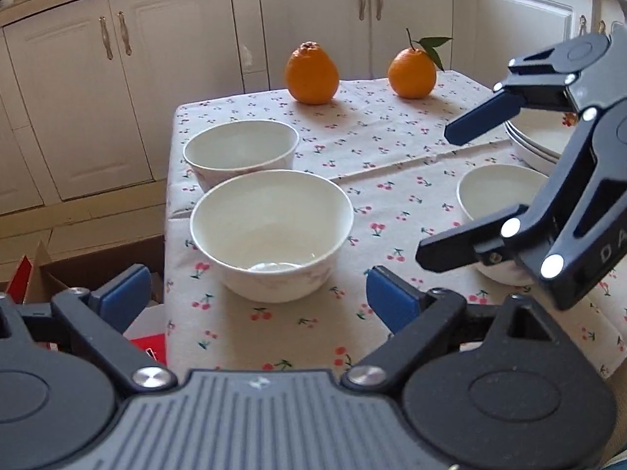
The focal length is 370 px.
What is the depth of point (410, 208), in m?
0.320
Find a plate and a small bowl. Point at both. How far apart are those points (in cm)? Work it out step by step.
Plate: at (548, 131), depth ≈ 38.9 cm
Small bowl: at (226, 151), depth ≈ 37.8 cm
Gap across the image ≈ 43.9 cm
Depth gap = 38.9 − 37.8 = 1.1 cm
Total distance = √(gap across the image² + depth gap²) = √(43.9² + 1.1²) = 43.9 cm
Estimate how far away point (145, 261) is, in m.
0.707
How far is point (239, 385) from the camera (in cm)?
5.4
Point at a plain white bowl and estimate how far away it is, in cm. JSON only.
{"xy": [275, 231], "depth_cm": 29.0}
